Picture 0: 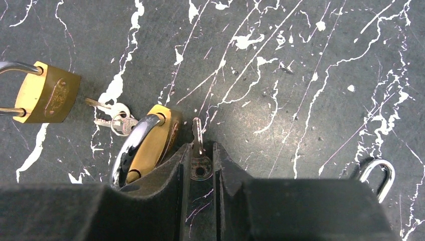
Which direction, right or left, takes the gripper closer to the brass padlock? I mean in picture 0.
Left
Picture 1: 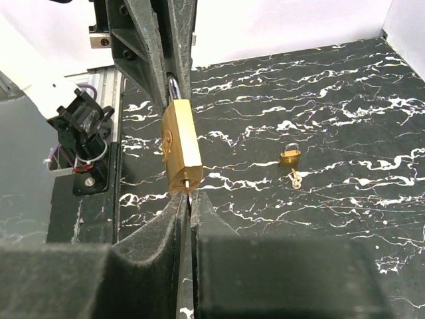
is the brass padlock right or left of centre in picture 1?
Right
